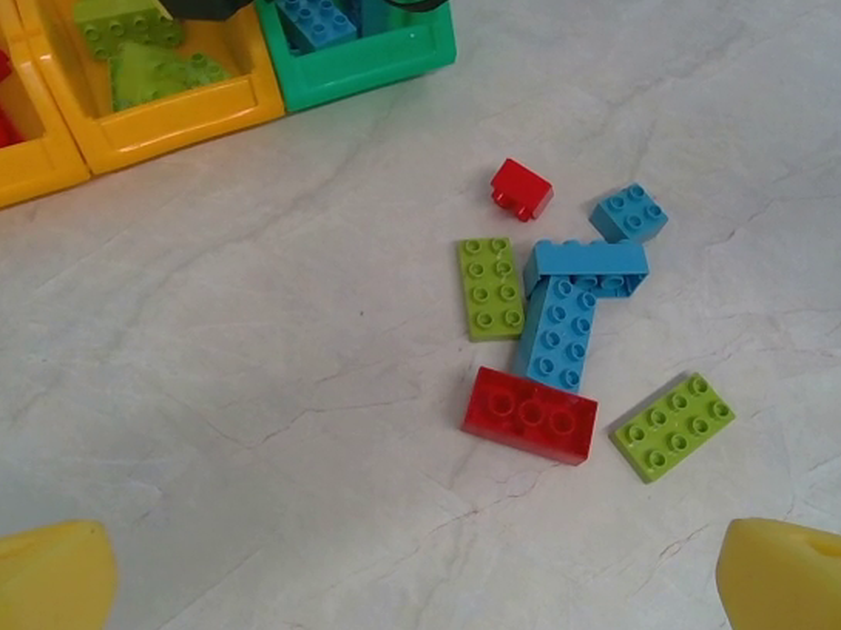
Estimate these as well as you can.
Which direction in the image, down or up, should the orange container at (232, 104) be moved toward the red lego at (523, 414)?
(A) up
(B) down
-> (B) down
Quick one: the red lego at (523, 414) narrower than 20 mm?
(A) No
(B) Yes
-> (A) No
Going from the red lego at (523, 414) to the long blue brick at (610, 270), what are the camera-frame left/right, up/down and forward/back distances?
(A) 53 mm right; 76 mm up; 25 mm forward
(B) 53 mm left; 76 mm down; 25 mm forward
(C) 53 mm left; 76 mm up; 25 mm forward
(D) 53 mm right; 76 mm down; 25 mm forward
-> (A) 53 mm right; 76 mm up; 25 mm forward
To get to the red lego at (523, 414) in this view, which way must the orange container at (232, 104) slide, left or right?
(A) left
(B) right
-> (B) right
